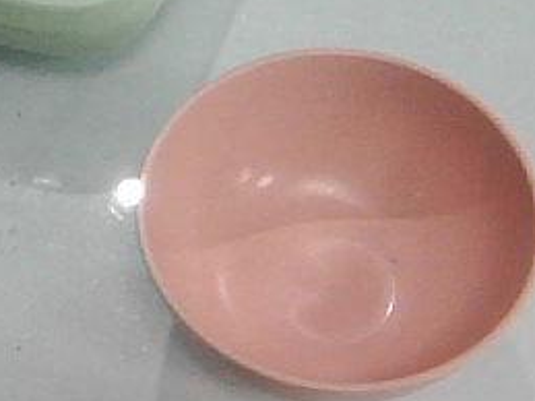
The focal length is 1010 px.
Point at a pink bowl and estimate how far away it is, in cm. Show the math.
Position in the image: (339, 209)
Edges: (339, 50), (339, 391)
Size in the image = 391 − 50 = 341 px
Physical size ≈ 12.5 cm
Distance = focal length × physical size ÷ size in the image = 1010 × 12.5 ÷ 341 = 37.0 cm
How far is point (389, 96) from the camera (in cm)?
38.4
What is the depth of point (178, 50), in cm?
44.6
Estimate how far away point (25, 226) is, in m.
0.405
